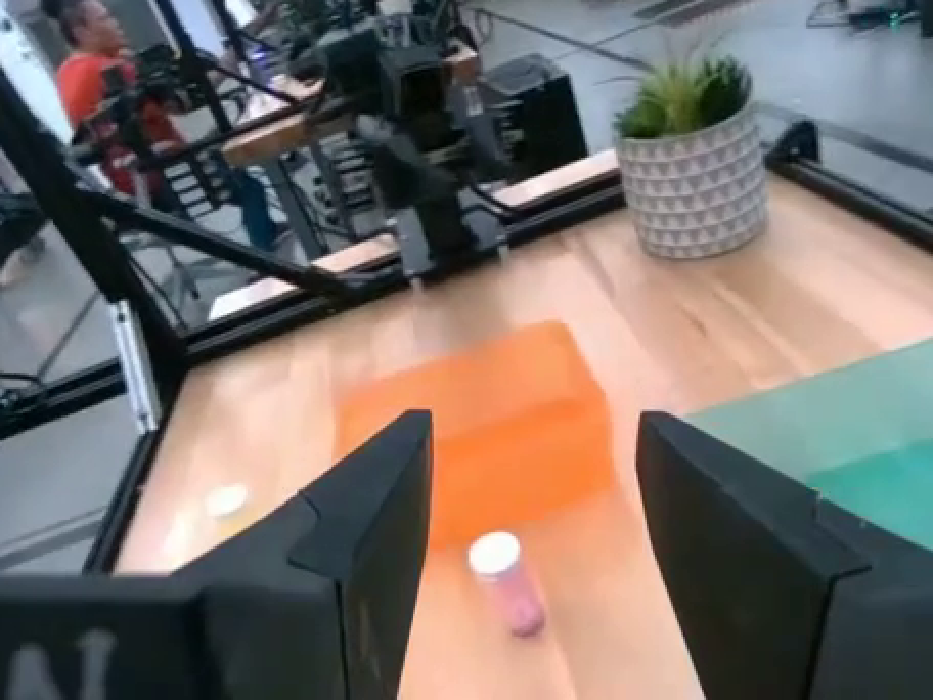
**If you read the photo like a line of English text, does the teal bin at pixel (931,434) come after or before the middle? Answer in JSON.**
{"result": "after"}

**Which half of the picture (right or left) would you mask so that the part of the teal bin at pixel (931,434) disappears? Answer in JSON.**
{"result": "right"}

